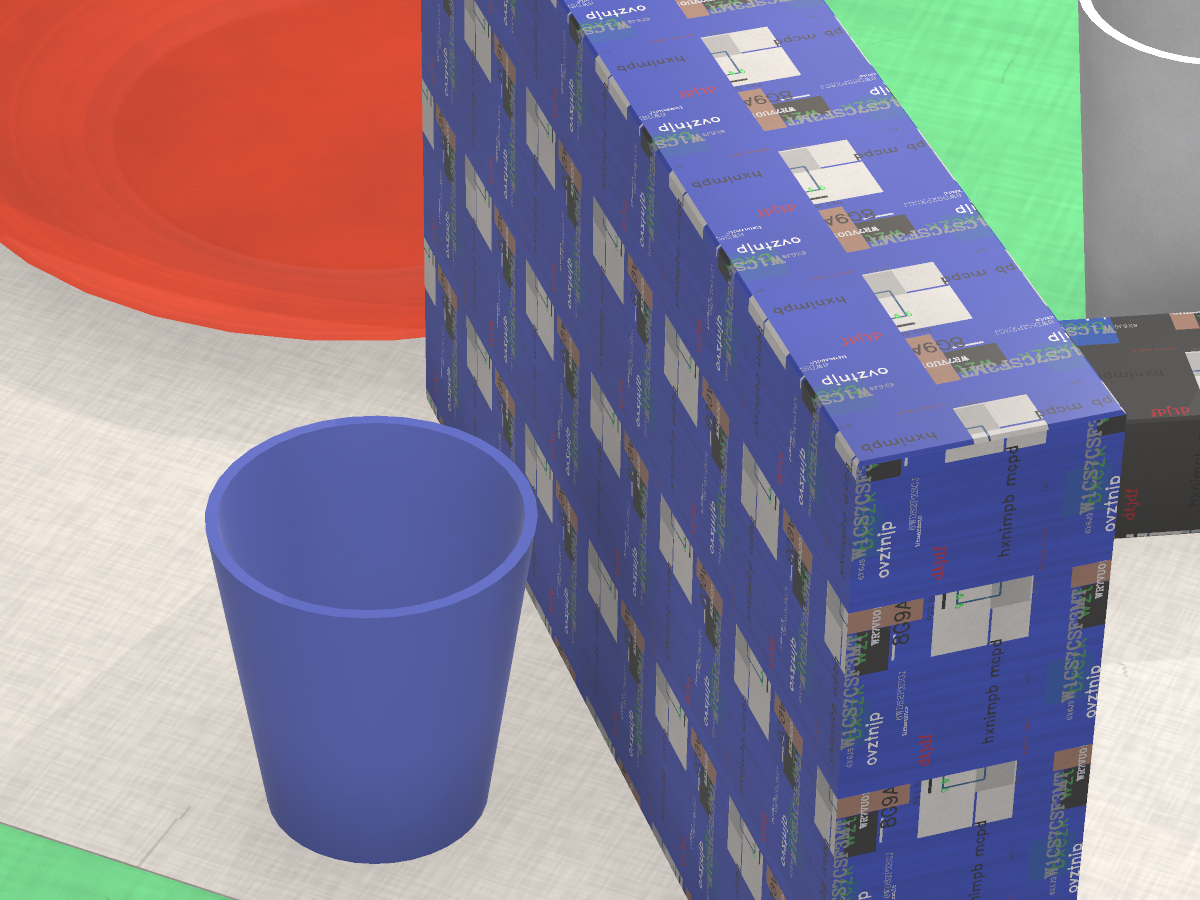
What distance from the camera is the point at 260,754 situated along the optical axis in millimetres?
1074

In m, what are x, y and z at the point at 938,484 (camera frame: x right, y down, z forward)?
(0.068, 0.007, 0.896)

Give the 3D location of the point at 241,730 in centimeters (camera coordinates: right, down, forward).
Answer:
(-9.0, 7.1, 111.6)

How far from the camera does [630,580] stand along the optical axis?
1.062 m

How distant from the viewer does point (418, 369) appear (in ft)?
4.074

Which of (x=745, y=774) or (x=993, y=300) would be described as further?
(x=745, y=774)

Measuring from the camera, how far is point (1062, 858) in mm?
972

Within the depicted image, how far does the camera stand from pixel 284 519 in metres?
1.079

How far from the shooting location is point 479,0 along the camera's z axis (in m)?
1.097

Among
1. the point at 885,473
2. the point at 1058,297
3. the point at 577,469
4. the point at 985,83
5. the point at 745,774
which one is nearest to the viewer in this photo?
the point at 885,473

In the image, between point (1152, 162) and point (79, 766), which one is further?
point (1152, 162)

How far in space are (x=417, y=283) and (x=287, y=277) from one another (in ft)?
0.123

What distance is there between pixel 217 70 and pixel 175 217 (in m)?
0.082

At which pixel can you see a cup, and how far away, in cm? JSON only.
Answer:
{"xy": [382, 684], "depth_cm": 103.1}

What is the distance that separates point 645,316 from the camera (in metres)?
1.009

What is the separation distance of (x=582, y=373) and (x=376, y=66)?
1.038 feet

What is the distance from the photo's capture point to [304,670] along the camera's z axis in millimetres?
1032

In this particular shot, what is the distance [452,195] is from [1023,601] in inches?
11.26
